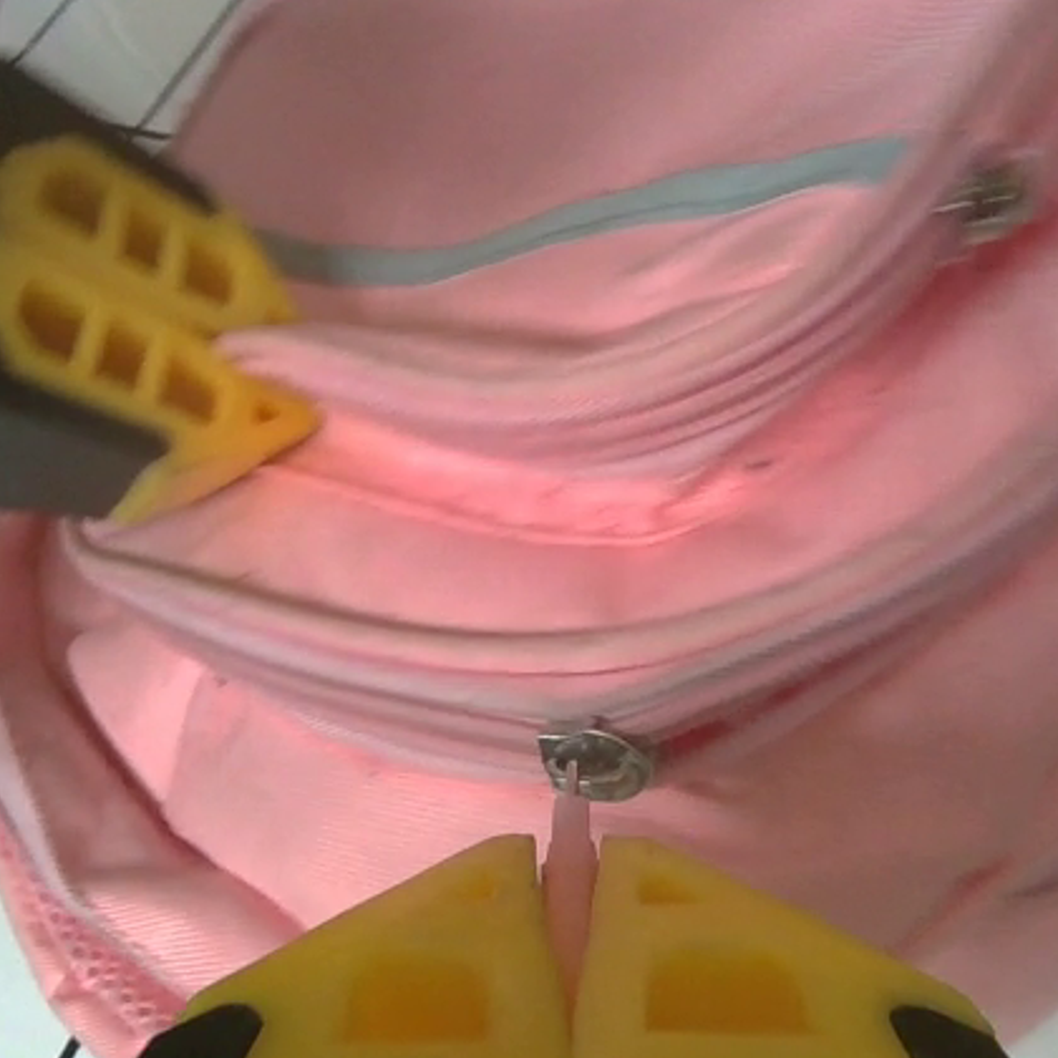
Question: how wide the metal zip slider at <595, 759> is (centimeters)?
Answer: 1.0 centimeters

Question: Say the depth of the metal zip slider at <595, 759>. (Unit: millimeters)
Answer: 145 millimeters

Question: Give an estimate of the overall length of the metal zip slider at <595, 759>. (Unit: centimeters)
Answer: 1.6 centimeters

